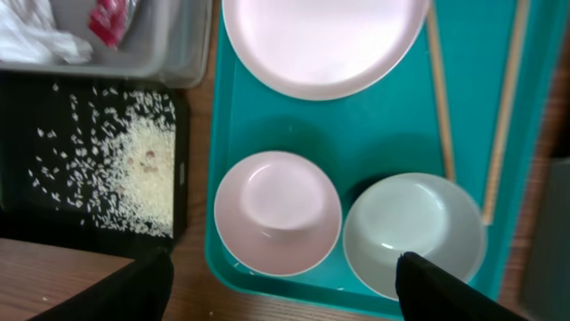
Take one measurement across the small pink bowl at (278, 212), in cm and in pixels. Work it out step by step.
Actual size ≈ 11.9 cm
Edge pixels: (215, 214), (341, 214)
Apparent size = 341 - 215 = 126 px
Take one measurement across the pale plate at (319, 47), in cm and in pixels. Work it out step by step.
Actual size ≈ 15.9 cm
Edge pixels: (234, 49), (407, 49)
Apparent size = 407 - 234 = 173 px
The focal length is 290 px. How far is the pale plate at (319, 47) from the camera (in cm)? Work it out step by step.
Depth = focal length * actual size / apparent size = 290 * 15.9 / 173 = 26.7 cm
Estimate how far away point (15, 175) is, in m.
0.356
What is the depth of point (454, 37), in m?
0.266
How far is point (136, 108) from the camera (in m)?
0.320
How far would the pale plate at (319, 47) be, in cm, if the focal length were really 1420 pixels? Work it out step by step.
Depth = focal length * actual size / apparent size = 1420 * 15.9 / 173 = 130.5 cm
